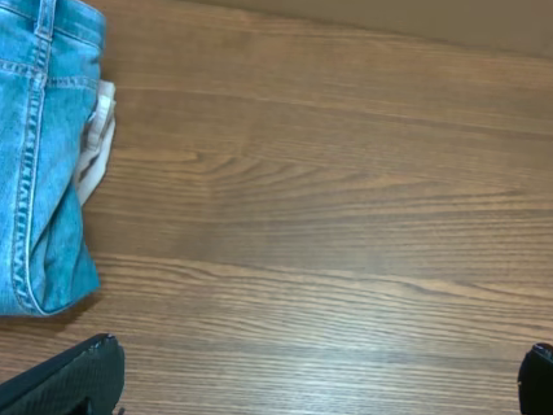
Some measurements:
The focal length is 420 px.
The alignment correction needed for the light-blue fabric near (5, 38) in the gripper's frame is 26 cm to the left and 5 cm up.
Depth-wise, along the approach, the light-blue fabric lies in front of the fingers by 30 cm.
